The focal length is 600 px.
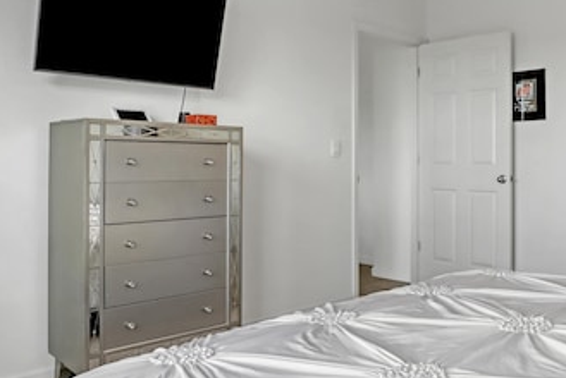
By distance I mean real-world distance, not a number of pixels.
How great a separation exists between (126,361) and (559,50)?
3.93 meters

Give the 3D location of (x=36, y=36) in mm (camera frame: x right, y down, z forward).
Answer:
(-1122, -702, 2776)

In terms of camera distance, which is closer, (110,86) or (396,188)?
(110,86)

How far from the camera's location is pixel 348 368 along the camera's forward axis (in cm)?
133

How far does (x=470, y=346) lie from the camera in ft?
4.82

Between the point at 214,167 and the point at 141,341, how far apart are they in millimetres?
887

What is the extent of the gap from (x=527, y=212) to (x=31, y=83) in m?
3.48

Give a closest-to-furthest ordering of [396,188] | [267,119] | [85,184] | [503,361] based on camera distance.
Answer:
1. [503,361]
2. [85,184]
3. [267,119]
4. [396,188]

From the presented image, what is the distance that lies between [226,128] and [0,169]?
1059mm

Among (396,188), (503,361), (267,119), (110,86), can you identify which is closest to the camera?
(503,361)

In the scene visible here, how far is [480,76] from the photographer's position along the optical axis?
4.54 meters

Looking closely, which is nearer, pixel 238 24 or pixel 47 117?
pixel 47 117

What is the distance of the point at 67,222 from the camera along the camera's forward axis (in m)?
2.81

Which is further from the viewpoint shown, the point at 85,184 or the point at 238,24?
the point at 238,24

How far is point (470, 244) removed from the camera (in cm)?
467

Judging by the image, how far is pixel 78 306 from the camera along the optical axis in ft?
8.95

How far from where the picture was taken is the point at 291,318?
5.78 feet

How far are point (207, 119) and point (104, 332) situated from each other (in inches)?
45.5

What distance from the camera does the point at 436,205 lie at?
16.1 ft

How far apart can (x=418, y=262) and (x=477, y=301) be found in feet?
10.5

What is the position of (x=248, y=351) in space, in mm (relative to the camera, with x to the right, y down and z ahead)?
(-79, 388, 1468)

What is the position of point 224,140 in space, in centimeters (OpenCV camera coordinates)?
(-30, -26, 308)

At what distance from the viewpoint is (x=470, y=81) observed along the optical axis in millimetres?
4605
